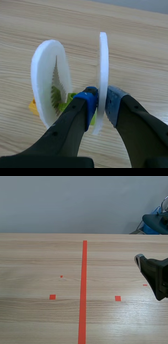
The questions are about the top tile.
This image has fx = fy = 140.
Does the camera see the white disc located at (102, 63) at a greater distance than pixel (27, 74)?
no
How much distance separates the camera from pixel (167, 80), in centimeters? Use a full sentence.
The z-distance from the camera to pixel (167, 80) is 22.8cm.
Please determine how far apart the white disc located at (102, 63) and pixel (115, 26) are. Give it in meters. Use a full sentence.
The white disc located at (102, 63) and pixel (115, 26) are 0.227m apart.
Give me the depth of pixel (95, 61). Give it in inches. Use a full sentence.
The distance between the lens and pixel (95, 61) is 9.6in.
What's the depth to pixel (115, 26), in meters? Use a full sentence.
Along the camera's viewing axis, pixel (115, 26) is 0.311m out.
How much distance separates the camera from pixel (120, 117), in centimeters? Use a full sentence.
Seen from the camera, pixel (120, 117) lies at a depth of 12.1cm.
